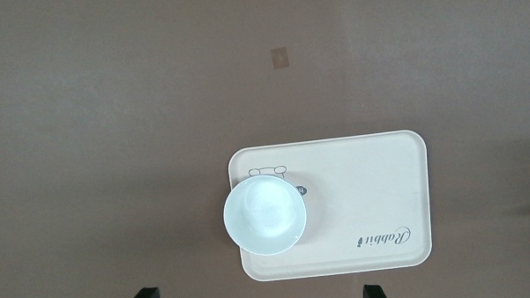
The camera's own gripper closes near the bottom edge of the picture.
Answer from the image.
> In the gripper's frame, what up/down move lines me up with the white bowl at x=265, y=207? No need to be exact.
4 centimetres down.
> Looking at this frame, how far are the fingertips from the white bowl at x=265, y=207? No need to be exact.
~36 centimetres.
